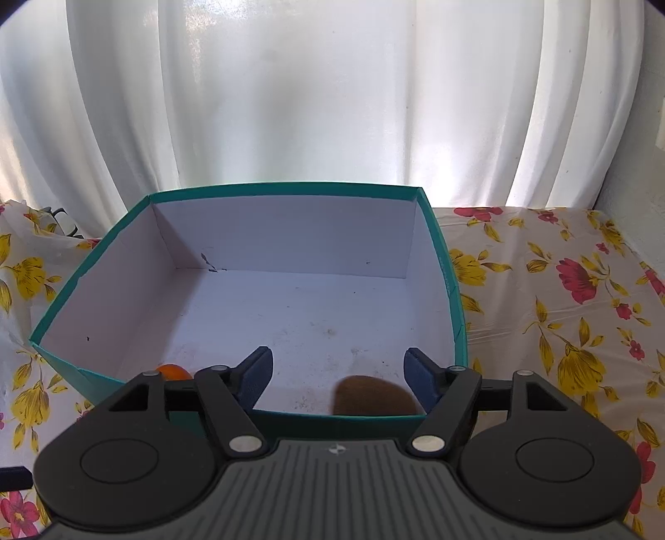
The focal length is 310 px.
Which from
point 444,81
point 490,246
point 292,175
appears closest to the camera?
point 444,81

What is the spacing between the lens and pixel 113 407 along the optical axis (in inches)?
2.37

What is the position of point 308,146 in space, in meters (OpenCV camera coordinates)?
(-0.038, -0.173, 0.378)

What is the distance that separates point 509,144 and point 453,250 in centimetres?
19.0

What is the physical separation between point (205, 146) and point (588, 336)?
519 mm

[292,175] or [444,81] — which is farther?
[292,175]

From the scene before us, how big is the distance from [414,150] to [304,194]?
0.200m

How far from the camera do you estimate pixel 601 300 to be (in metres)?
0.293

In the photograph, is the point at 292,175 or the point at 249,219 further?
the point at 292,175

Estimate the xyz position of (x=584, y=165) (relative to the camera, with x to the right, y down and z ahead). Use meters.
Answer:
(0.440, -0.202, 0.392)

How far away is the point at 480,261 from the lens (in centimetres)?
35.5

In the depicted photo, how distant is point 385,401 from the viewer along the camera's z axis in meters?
0.230

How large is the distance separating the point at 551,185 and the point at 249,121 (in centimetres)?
48.8

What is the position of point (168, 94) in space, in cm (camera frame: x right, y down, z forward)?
(-20.1, -22.0, 27.8)

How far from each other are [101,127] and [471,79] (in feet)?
1.594

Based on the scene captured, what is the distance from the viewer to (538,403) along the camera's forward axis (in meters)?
0.070

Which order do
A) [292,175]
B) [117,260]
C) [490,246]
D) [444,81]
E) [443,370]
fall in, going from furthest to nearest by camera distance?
[292,175] → [490,246] → [444,81] → [117,260] → [443,370]

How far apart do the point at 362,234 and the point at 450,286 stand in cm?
14.1

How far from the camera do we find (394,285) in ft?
1.073

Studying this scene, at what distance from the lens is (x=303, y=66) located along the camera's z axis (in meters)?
0.298

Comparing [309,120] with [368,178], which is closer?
[309,120]

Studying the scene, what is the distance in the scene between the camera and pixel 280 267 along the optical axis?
1.123 feet

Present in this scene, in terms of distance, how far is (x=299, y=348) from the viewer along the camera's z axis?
0.890 feet
